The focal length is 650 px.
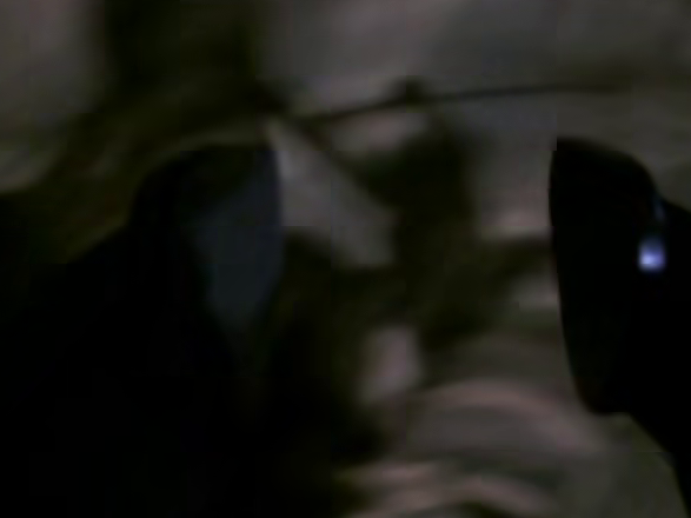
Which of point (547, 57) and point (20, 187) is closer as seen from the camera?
point (20, 187)

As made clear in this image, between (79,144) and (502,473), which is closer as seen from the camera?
(79,144)

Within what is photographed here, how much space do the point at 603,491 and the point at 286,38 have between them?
0.20m

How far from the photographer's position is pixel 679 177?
0.24 m

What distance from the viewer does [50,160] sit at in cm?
14.8

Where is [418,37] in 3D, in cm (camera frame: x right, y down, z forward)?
(2.2, -6.7, 18.8)

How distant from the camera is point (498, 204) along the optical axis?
8.19 inches

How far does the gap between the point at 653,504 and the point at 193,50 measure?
0.800 feet

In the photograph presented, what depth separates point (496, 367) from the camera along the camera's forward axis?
21.8 cm

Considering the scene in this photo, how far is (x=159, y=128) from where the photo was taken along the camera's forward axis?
15.7cm

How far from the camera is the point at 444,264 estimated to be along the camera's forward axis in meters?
0.20

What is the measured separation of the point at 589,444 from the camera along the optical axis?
0.24 metres

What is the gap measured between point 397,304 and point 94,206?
89 mm

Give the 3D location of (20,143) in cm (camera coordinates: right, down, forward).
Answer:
(-7.0, -2.5, 14.5)

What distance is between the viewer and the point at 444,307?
205 mm

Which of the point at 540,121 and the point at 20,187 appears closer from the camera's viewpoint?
the point at 20,187

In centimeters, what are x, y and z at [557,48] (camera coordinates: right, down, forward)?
(7.3, -7.2, 21.0)

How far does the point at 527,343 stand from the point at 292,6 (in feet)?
0.44

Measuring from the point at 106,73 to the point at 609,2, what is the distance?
0.17 m

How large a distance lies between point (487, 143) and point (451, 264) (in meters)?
0.04

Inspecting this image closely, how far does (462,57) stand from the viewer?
195mm
